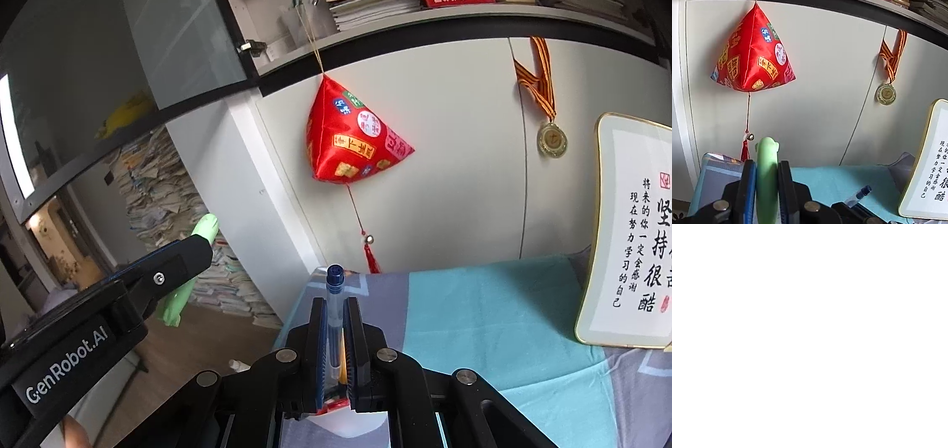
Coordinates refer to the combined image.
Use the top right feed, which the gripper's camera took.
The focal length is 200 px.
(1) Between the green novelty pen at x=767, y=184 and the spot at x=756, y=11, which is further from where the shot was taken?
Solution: The spot at x=756, y=11.
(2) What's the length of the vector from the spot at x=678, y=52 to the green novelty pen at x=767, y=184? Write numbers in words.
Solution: Nineteen inches.
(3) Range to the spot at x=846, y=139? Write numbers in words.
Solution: Twenty-seven inches.
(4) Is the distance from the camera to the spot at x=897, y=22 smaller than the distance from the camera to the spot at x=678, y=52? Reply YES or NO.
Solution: NO.
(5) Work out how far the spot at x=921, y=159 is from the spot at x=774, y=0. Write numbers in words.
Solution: Eighteen inches.
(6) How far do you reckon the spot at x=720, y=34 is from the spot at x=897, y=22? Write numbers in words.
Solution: Nineteen inches.
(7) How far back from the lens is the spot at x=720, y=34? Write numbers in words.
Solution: Seventeen inches.
